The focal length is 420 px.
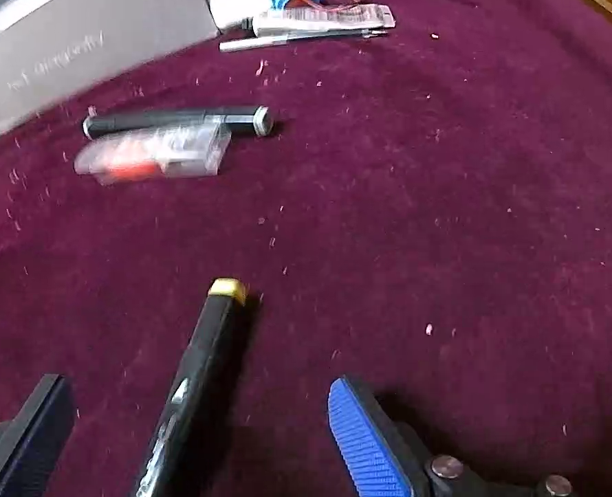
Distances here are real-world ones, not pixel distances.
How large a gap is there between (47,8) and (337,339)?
13.08 inches

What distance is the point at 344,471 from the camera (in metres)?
0.126

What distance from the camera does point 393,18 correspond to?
0.285 metres

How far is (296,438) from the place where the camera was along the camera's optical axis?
135 mm

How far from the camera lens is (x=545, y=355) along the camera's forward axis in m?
0.133

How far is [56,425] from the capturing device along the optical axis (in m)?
0.084

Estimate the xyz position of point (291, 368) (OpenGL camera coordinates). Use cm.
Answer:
(-0.4, -4.4, -15.1)

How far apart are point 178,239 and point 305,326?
3.19 inches

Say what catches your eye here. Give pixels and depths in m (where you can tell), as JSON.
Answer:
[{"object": "yellow-capped marker", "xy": [172, 454], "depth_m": 0.126}, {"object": "clear plastic case", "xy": [152, 155]}]

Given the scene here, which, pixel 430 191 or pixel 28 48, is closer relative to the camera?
pixel 430 191

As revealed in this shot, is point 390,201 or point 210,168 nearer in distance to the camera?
point 390,201

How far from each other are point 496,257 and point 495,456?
0.076m

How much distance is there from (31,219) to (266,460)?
224 mm

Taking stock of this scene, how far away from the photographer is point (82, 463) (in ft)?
0.455

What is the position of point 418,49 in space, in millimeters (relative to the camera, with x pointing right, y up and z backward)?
(81, 131, -255)

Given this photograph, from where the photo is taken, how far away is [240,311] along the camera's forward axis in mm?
168

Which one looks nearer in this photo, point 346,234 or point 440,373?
point 440,373

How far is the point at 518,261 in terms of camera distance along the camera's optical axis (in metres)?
0.157
